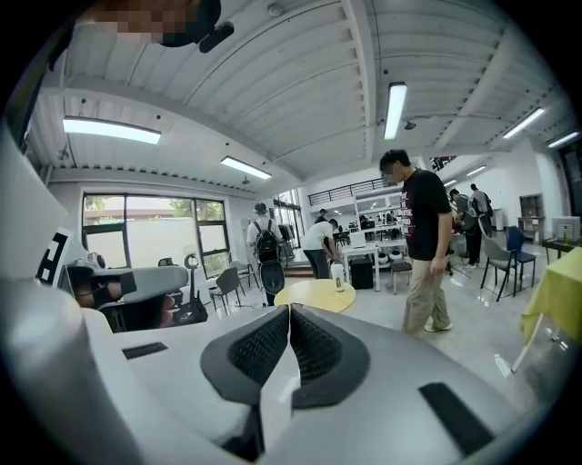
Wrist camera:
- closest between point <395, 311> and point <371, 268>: point <395, 311>
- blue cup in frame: no
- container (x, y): <338, 276>
